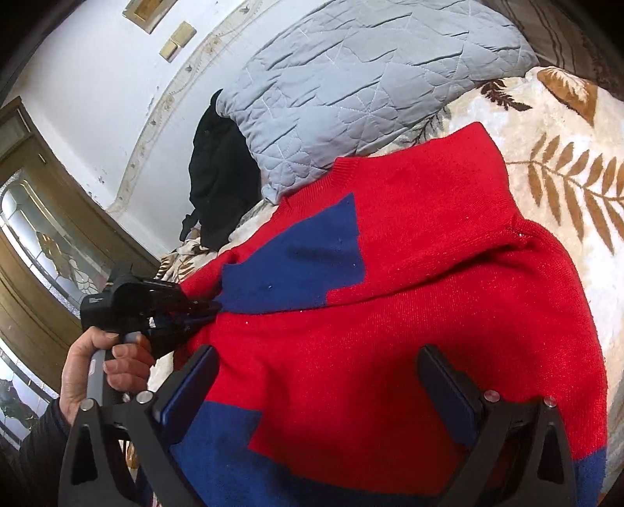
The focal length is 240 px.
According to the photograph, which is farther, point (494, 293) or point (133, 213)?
point (133, 213)

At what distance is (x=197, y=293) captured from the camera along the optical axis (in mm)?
308

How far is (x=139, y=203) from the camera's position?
1.030 m

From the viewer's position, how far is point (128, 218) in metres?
1.086

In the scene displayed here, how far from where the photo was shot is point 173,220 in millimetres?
1085

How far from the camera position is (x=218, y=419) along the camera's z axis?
0.165 meters

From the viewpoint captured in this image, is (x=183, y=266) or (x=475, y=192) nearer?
(x=475, y=192)

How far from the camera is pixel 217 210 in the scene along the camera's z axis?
0.533 m

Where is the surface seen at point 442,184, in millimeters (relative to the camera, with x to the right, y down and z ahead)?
(96, -67, 155)

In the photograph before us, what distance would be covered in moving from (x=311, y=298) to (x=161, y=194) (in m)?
1.176

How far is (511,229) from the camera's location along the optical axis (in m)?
0.095

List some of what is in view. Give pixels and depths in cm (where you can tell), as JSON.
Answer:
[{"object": "grey quilted pillow", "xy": [358, 78], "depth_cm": 24.8}, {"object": "wooden glazed door", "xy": [35, 242]}, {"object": "cream blanket", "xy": [577, 164]}, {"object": "black garment", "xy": [218, 179], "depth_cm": 51.0}]

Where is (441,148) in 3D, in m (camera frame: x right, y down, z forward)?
(0.114, -0.115, 0.176)

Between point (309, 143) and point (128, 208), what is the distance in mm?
1362

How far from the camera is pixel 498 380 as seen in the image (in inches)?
2.93

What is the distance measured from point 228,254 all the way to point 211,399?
0.228 m

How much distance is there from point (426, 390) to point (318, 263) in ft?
0.443
